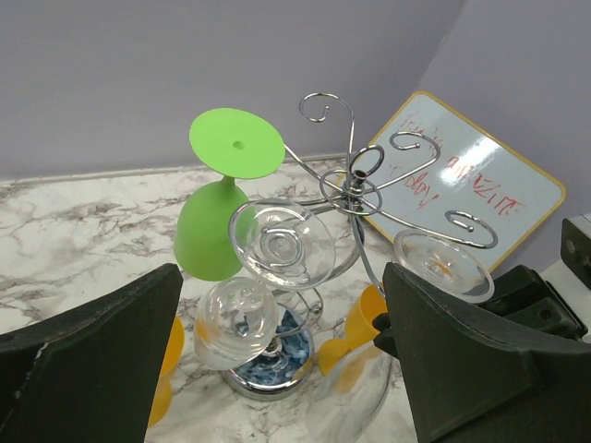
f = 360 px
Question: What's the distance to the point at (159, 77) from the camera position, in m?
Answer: 0.58 m.

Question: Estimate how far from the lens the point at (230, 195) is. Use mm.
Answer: 331 mm.

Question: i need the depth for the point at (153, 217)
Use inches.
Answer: 25 in.

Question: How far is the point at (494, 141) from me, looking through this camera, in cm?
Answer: 69 cm.

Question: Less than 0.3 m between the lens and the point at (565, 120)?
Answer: No.

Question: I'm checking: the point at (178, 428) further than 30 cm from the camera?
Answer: Yes.

